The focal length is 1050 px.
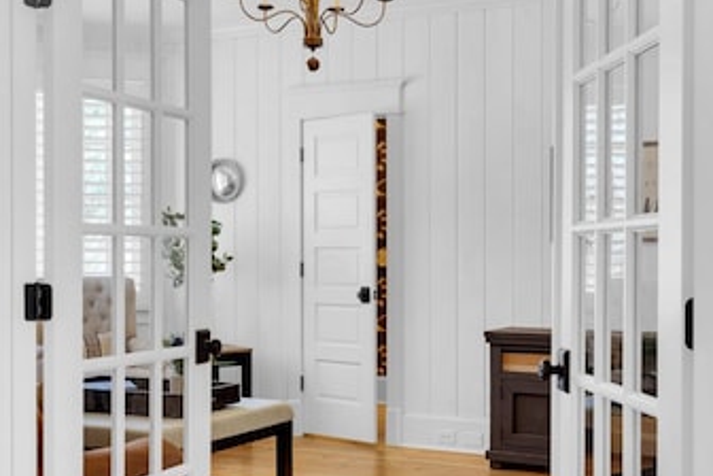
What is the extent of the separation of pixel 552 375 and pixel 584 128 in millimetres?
566

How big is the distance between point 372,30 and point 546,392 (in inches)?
103

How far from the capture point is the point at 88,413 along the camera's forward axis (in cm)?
255

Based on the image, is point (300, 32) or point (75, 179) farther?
point (300, 32)

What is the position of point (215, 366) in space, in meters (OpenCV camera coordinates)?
(-0.91, 0.83, 6.72)

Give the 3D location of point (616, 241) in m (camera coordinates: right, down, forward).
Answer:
(0.53, 0.01, 2.17)

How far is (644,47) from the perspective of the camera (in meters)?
2.03

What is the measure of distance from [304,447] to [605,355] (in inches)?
180

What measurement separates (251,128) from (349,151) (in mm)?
830

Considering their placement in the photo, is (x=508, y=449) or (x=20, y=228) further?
(x=508, y=449)

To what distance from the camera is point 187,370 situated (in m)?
2.90

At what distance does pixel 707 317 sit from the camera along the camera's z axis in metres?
1.71

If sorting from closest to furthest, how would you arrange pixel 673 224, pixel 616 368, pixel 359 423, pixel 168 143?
pixel 673 224 → pixel 616 368 → pixel 168 143 → pixel 359 423

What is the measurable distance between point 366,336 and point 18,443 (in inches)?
178

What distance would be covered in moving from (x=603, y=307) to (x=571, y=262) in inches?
7.6

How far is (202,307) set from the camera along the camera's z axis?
2985 mm

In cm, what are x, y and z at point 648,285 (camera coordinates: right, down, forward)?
(56, 9, 204)

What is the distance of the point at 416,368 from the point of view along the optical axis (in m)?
6.67

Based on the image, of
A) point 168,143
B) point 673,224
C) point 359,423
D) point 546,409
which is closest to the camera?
point 673,224

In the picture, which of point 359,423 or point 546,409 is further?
point 359,423

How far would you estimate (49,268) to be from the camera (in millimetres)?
2430

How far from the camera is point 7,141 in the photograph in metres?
2.36

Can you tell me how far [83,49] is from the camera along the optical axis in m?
2.50
